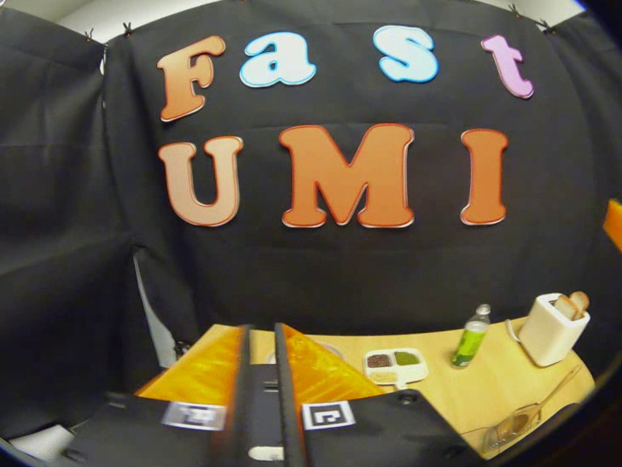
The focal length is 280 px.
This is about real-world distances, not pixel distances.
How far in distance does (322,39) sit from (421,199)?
1.999 feet

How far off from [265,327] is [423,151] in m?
0.80

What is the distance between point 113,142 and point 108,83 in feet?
1.04

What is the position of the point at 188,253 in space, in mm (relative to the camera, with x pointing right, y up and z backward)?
(-440, -87, -911)

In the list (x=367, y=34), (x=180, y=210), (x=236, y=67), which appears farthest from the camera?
(x=180, y=210)

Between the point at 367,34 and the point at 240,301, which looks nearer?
the point at 367,34

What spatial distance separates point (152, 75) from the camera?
71.9 cm

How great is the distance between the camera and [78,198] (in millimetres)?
646

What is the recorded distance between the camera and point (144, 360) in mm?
984

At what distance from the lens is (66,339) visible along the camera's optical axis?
1.765 ft

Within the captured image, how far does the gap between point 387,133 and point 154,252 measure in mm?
946

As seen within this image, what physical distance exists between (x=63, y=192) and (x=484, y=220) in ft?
4.22

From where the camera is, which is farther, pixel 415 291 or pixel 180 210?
pixel 180 210

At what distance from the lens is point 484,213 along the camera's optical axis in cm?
67.7

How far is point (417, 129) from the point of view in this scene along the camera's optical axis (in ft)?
2.10

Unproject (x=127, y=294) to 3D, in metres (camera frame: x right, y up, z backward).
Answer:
(-0.704, -0.297, -0.873)

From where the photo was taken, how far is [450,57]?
1.885ft

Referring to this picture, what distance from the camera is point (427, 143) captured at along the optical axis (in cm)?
64.7

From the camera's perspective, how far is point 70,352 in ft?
1.77

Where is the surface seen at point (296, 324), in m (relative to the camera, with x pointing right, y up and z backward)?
(-0.037, -0.343, -0.857)

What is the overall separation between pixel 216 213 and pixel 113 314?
2.011ft

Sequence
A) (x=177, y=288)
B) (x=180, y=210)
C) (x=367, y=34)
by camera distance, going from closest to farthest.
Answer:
(x=367, y=34) → (x=180, y=210) → (x=177, y=288)

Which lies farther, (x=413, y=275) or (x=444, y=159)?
(x=413, y=275)
